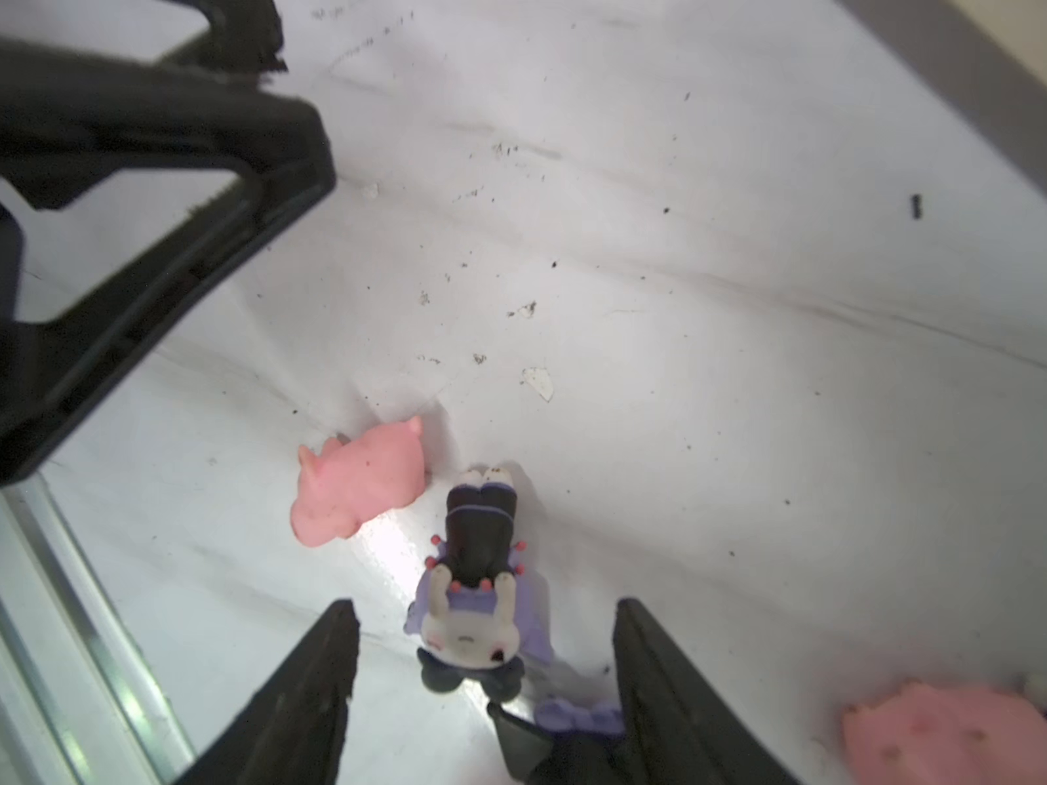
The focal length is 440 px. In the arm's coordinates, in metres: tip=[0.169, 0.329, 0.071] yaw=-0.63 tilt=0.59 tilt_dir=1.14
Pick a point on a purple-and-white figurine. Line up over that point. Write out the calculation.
Purple-and-white figurine: at (478, 607)
Spot straight below the gripper: (490, 577)
Gap right in the image: about -0.003 m
Gap up in the image: about -0.007 m
Image right, in the arm's axes = (cos(yaw), sin(yaw)) = (cos(-0.63), sin(-0.63)) = (0.808, -0.589)
Image up, in the arm's axes = (-sin(yaw), cos(yaw)) = (0.589, 0.808)
Move = gap right * image right + gap up * image up = -0.003 * (0.808, -0.589) + (-0.007) * (0.589, 0.808) = (-0.007, -0.004) m
Target = tip + move = (0.169, 0.329) + (-0.007, -0.004) = (0.162, 0.325) m
Distance to move = sqrt((-0.007)^2 + (-0.004)^2) = 0.008 m
Lined up to begin with (within 0.02 m)? 0.008 < 0.02, so yes
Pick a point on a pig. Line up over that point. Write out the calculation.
Pig: at (355, 484)
Spot straight below the gripper: (490, 577)
Gap right in the image: about -0.041 m
Gap up in the image: about 0.022 m
Image right, in the arm's axes = (cos(yaw), sin(yaw)) = (cos(-0.63), sin(-0.63)) = (0.808, -0.589)
Image up, in the arm's axes = (-sin(yaw), cos(yaw)) = (0.589, 0.808)
Move = gap right * image right + gap up * image up = -0.041 * (0.808, -0.589) + 0.022 * (0.589, 0.808) = (-0.020, 0.042) m
Target = tip + move = (0.169, 0.329) + (-0.020, 0.042) = (0.149, 0.371) m
Distance to move = sqrt((-0.020)^2 + 0.042^2) = 0.047 m
Lined up to begin with (within 0.02 m)? 0.047 >= 0.02, so no
